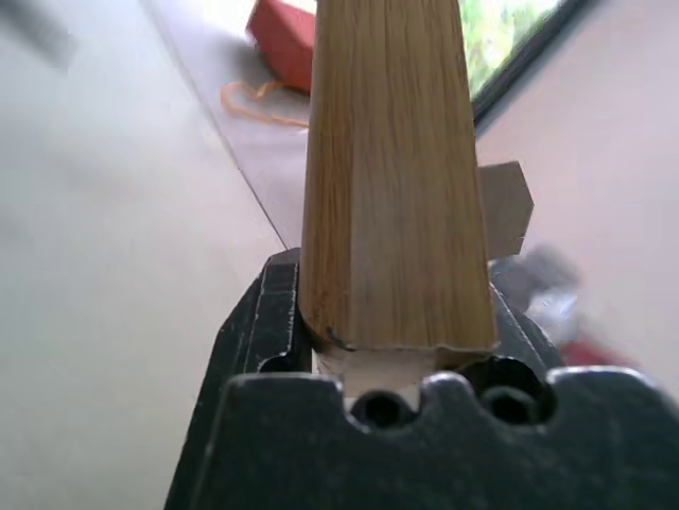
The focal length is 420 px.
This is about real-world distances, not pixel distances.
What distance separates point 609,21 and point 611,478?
0.806 metres

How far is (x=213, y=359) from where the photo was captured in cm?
6.6

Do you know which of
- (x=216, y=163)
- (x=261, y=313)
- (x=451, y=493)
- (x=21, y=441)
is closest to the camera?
(x=451, y=493)

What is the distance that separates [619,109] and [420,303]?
736 millimetres

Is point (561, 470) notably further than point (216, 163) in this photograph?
No

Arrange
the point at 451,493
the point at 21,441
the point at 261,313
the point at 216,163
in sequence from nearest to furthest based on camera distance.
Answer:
the point at 451,493
the point at 261,313
the point at 21,441
the point at 216,163

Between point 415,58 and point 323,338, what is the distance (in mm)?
55

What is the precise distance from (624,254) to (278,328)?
2.264ft

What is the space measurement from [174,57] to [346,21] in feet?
1.374

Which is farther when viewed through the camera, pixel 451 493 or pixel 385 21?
pixel 385 21

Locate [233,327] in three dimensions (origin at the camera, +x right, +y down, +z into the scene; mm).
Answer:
(-17, 12, 69)

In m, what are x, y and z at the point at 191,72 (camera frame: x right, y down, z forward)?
(-0.148, -0.190, 0.433)

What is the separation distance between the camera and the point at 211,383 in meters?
0.064

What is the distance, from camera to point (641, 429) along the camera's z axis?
0.051 metres

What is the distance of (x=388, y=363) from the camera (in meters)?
0.067

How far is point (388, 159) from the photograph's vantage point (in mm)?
72

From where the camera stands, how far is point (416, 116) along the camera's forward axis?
0.247ft

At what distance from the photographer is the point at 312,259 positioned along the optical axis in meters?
0.069

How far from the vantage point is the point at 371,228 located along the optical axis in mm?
67

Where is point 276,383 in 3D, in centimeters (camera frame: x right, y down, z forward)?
(-0.8, 1.9, 6.1)

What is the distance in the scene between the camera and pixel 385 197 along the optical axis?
6.9 centimetres

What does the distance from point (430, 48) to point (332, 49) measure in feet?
0.062

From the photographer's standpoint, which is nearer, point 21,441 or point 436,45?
point 436,45
